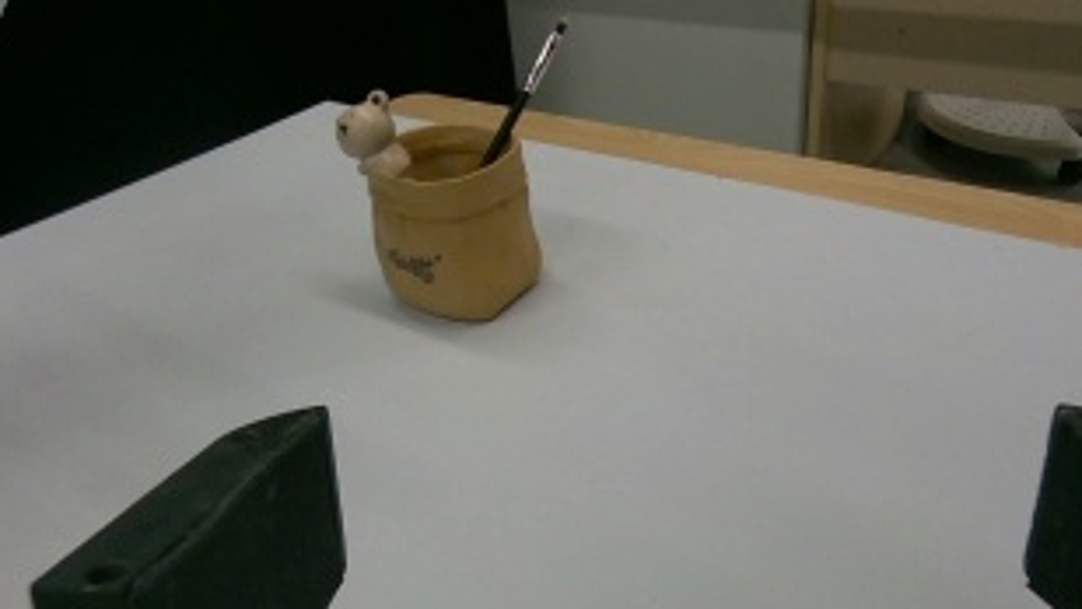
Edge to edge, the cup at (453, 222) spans 3.0 in.
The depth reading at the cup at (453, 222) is 13.8 in.
